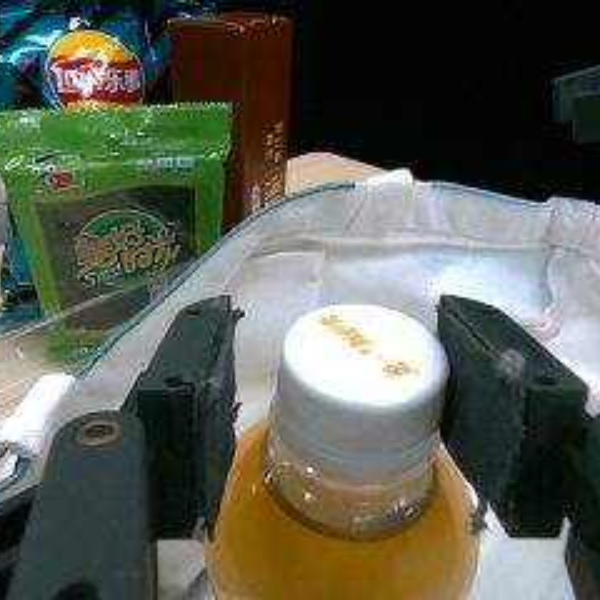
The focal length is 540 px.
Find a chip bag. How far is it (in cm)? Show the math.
Pixel: (111, 168)
Opposite edges: (23, 235), (221, 226)
Apparent span = sqrt((221 - 23)^2 + (235 - 226)^2) = 198 px
True span: about 10.1 cm
Depth = focal length * true span / apparent span = 540 * 10.1 / 198 = 27.5 cm
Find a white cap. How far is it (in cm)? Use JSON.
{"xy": [356, 408], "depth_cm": 7.5}
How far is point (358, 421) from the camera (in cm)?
7.5
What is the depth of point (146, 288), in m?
0.291
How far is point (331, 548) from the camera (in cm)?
8.7
